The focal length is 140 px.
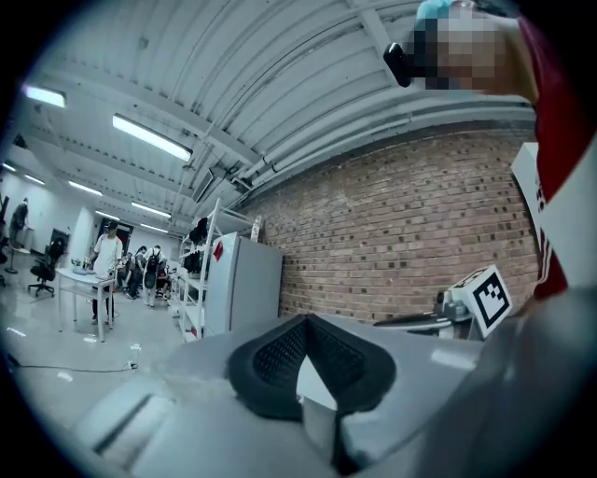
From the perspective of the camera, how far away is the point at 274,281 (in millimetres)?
1262

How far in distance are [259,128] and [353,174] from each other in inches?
49.43

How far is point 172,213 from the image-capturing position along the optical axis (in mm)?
3286

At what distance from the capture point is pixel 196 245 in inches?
69.25

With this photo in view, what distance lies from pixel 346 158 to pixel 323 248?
3.143ft

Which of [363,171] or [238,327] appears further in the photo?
[363,171]

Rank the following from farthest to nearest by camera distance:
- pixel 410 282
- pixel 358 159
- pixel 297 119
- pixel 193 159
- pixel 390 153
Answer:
pixel 193 159 > pixel 297 119 > pixel 358 159 > pixel 390 153 > pixel 410 282

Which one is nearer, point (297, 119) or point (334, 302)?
point (334, 302)

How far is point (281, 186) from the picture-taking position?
5.986 ft

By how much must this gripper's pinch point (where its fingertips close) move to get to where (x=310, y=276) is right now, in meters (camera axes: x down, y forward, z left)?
(0.259, 1.093, -0.077)

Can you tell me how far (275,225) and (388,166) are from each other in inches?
52.10

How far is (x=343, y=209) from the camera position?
116.1cm

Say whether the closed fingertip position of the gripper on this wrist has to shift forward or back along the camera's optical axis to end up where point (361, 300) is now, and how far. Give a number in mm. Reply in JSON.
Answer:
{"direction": "forward", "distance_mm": 786}

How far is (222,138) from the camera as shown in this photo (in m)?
1.370

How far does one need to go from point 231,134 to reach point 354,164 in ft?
5.178

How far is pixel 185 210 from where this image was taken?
3.449m

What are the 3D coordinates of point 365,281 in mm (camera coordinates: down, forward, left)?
(284, 915, -454)

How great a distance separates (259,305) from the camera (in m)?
1.094

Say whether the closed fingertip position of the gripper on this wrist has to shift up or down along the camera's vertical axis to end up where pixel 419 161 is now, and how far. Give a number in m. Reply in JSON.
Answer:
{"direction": "up", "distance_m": 0.683}

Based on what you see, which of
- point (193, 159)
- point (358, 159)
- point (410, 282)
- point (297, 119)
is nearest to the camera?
point (410, 282)

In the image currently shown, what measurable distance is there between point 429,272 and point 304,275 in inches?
37.60

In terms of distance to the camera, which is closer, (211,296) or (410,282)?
(410,282)

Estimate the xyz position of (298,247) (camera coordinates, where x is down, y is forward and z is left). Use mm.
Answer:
(66, 1364, 14)

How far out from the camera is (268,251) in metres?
1.246

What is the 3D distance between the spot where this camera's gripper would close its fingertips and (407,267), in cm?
95.2

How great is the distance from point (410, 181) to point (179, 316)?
3534 millimetres

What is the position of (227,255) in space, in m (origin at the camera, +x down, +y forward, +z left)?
(0.110, 1.014, 0.568)
